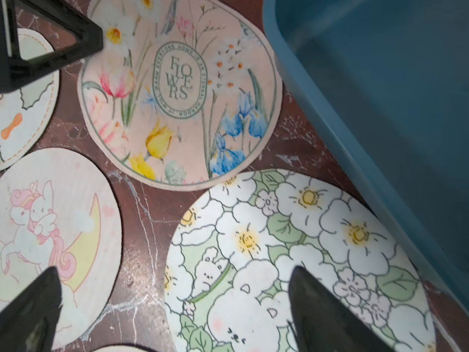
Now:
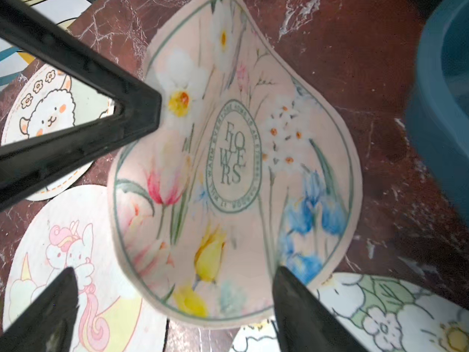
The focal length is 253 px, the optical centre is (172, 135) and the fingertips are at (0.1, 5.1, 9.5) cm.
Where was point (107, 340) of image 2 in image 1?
[74, 267]
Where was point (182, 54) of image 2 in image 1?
[111, 7]
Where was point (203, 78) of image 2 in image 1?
[130, 22]
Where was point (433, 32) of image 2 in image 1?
[268, 0]
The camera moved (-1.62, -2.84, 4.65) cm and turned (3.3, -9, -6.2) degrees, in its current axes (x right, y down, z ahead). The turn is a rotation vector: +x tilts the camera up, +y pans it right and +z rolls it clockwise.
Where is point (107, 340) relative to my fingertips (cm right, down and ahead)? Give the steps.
Same point in image 1: (74, 267)
Lens distortion: small
Corrected for the turn = (74, 267) rotated by (-3.3, 9, 6.2) degrees = (101, 270)
Disparity in y = 270 - 340 = -70 px
Pixels from centre = 270 - 135 = 135 px
Depth = (focal length * move down - pixels from centre * move ahead) / disparity = (253 * (-2.84) - 135 * 4.65) / (-70) = (-718.52 - 627.75) / (-70) = -1346.27 / (-70) = 19.2 cm
Right of the camera ≈ -4.9 cm
Down from the camera ≈ 14.5 cm
From the fingertips = (right, down, depth) - fingertips = (-4.9, 14.5, 19.2) - (0.1, 5.1, 9.5) = (-5.0, 9.4, 9.7) cm
Between the fingers? no
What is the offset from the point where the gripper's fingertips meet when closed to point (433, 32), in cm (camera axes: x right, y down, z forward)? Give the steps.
Same point in image 1: (268, 0)
Lens distortion: small
Corrected for the turn = (268, 0) rotated by (-3.3, 9, 6.2) degrees = (328, 22)
Disparity in x = 328 - 433 = -105 px
Pixels from centre = 328 - 172 = 156 px
Depth = (focal length * move right - pixels from centre * move ahead) / disparity = (253 * (-1.62) - 156 * 4.65) / (-105) = (-409.86 - 725.4) / (-105) = -1135.26 / (-105) = 10.8 cm
Right of the camera ≈ 11.2 cm
Down from the camera ≈ -4.1 cm
From the fingertips = (right, down, depth) - fingertips = (11.2, -4.1, 10.8) - (0.1, 5.1, 9.5) = (11.1, -9.2, 1.3) cm
Between the fingers? no
